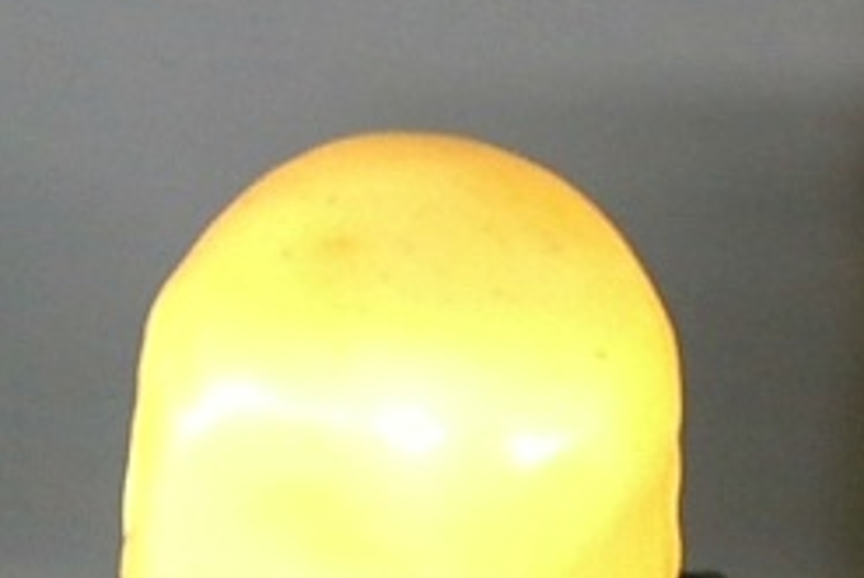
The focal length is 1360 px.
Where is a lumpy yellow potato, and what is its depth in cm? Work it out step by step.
Position in the image: (404, 548)
Edges: (124, 569), (676, 569)
Span in the image = 676 - 124 = 552 px
True span ≈ 5.2 cm
Distance from the camera = focal length · true span / span in the image = 1360 · 5.2 / 552 = 12.8 cm
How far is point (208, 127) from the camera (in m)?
0.291
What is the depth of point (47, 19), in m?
0.286
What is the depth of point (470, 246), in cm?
12.4
